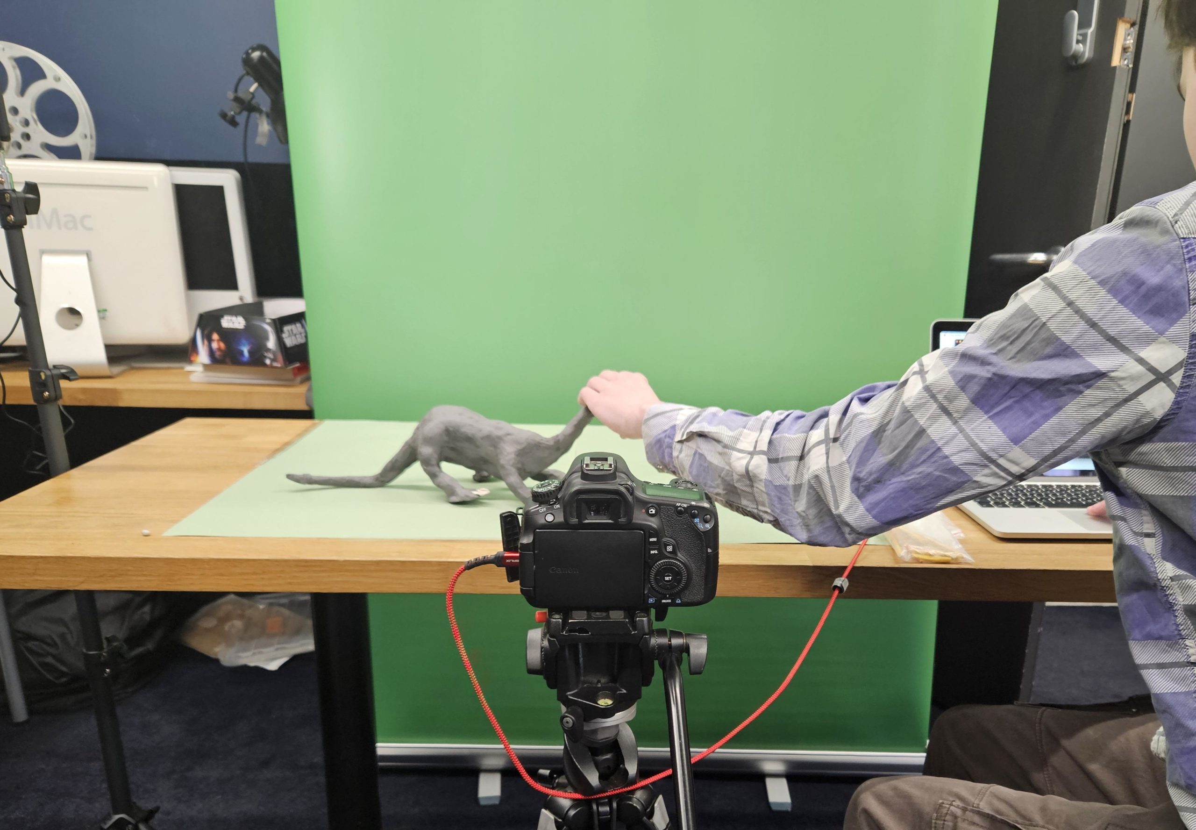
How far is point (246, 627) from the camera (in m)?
2.051
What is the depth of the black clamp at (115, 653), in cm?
120.5
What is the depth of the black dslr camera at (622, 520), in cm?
62.9
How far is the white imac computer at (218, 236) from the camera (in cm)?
191.3
